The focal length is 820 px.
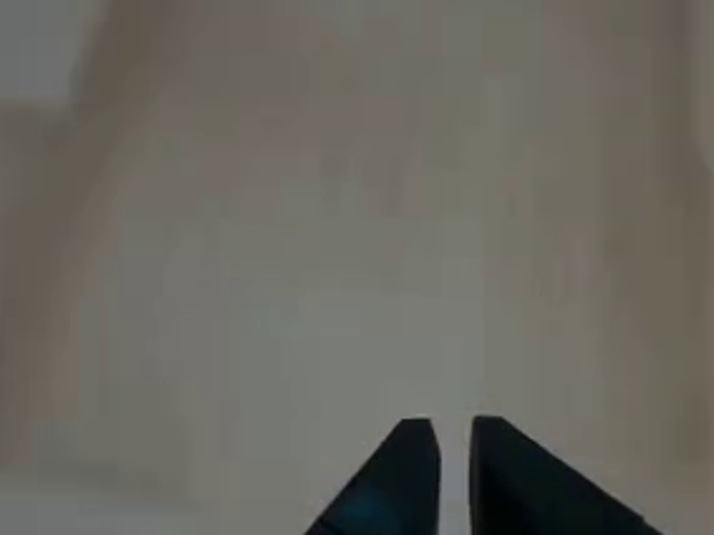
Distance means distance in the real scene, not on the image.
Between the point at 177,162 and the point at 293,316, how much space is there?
1.65 inches

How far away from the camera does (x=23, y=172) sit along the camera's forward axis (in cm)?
16.5

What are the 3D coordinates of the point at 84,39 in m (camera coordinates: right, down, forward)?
(-0.060, -0.050, 0.182)

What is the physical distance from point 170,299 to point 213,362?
1.5cm

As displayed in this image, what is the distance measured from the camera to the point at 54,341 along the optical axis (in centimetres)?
14.8

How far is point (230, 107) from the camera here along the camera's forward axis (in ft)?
0.578

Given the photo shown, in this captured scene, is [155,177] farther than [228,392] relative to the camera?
Yes

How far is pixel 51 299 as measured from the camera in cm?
15.2

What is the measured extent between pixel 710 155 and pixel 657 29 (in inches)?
1.46

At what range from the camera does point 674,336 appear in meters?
0.157

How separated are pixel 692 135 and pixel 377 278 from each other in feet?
0.264

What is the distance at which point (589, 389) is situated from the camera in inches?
5.91

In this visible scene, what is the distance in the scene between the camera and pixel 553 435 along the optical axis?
145mm

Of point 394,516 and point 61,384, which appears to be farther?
point 61,384

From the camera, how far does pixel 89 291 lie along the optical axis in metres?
0.153

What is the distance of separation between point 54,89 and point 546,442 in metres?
0.123

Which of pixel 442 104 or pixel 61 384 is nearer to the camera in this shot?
pixel 61 384

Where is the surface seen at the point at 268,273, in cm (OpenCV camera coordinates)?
(-1.7, 0.1, 15.7)

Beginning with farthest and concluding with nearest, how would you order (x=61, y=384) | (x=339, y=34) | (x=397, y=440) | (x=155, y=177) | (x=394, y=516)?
1. (x=339, y=34)
2. (x=155, y=177)
3. (x=61, y=384)
4. (x=397, y=440)
5. (x=394, y=516)

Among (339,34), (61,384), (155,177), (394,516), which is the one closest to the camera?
(394,516)

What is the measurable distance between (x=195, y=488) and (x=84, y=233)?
0.181ft

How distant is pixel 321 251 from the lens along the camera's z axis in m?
0.161

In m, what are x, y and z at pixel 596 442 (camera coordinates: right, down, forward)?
(0.043, 0.032, 0.145)
